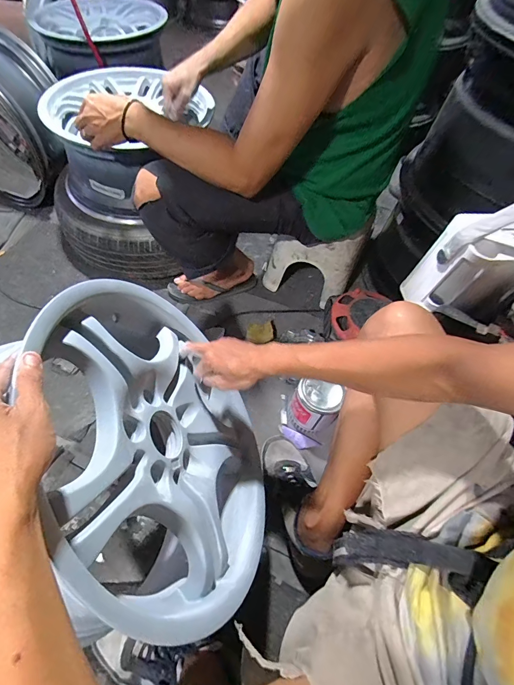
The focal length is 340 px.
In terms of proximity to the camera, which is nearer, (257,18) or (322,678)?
(322,678)

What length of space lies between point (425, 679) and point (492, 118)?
77.8 centimetres

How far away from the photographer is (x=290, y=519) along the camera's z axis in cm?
61.0

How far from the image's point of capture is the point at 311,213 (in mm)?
722

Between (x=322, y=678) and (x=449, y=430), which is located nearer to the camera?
(x=322, y=678)

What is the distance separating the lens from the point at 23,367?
0.910ft

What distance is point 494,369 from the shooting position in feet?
1.129

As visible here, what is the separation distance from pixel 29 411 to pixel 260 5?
90.2cm

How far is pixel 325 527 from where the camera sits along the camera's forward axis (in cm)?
57.0

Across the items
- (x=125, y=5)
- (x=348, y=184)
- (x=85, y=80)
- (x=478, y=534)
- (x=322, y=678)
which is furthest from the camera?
(x=125, y=5)

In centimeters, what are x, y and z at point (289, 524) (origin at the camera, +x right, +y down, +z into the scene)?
(5.3, 33.2, 60.8)

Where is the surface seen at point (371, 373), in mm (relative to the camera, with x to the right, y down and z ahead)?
(137, 41, 435)

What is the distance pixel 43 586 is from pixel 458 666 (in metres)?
0.348

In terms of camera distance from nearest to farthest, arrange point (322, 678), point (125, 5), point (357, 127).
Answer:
point (322, 678)
point (357, 127)
point (125, 5)

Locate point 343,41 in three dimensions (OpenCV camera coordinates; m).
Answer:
(0.106, -0.386, 0.466)

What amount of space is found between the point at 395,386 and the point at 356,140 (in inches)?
16.75

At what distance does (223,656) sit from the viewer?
484 millimetres

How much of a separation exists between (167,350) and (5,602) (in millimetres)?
441

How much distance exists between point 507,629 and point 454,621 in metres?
0.118

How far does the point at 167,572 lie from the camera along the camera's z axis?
1.702 ft

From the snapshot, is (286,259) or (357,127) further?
(286,259)

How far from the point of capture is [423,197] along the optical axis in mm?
753

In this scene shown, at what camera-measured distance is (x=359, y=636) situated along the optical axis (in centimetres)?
37.4
